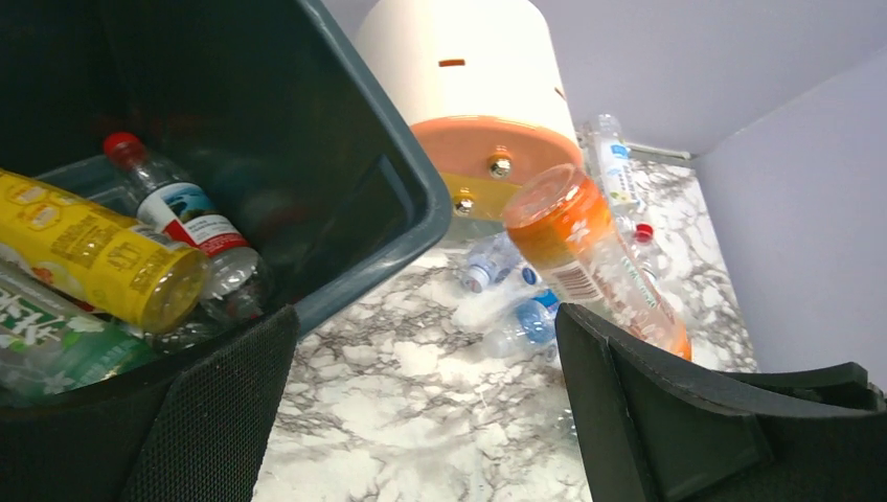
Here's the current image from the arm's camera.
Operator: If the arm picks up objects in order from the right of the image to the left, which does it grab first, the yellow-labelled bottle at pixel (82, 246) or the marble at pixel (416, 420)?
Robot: the marble
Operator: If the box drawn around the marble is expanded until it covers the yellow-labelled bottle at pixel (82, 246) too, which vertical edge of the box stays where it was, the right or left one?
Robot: right
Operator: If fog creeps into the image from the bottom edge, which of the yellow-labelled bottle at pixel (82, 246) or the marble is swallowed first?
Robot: the marble
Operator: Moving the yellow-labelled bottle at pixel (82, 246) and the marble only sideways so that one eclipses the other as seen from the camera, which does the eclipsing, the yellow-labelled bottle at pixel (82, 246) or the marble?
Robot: the yellow-labelled bottle
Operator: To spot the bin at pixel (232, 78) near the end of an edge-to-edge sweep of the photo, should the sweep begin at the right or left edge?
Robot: right
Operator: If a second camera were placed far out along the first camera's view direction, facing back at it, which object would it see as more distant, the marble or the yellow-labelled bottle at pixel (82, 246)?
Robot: the yellow-labelled bottle
